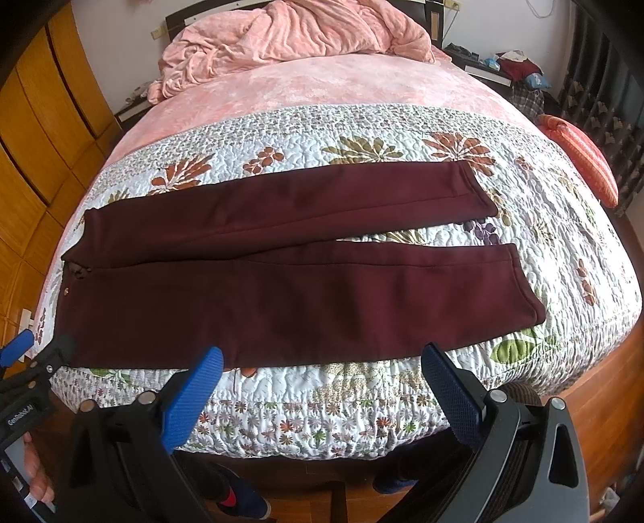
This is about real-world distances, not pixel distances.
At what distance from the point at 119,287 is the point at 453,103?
937 mm

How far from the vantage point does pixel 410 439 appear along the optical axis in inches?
8.16

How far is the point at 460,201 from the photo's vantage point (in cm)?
33.7

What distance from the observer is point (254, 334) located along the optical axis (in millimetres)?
267

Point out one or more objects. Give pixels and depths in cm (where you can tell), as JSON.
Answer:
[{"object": "orange pillow", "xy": [580, 153]}, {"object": "floral quilt", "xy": [362, 133], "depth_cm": 44.0}]

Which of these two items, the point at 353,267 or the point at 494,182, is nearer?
the point at 353,267

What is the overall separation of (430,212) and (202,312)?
34.2 centimetres

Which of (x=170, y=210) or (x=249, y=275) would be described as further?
(x=170, y=210)

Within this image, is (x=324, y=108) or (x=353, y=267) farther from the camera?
(x=324, y=108)

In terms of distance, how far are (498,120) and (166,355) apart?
3.185 feet

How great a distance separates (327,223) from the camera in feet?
1.086

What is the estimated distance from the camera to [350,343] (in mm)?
254

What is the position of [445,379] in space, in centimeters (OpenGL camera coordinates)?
(5.1, -4.3, -8.6)

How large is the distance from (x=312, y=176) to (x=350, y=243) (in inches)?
5.84

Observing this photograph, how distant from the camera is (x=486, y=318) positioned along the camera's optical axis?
0.246 meters

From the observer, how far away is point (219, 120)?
0.548 meters

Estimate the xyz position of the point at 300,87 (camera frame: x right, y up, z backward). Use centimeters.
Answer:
(-6.7, 59.6, -62.3)

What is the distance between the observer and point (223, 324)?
27.4 centimetres
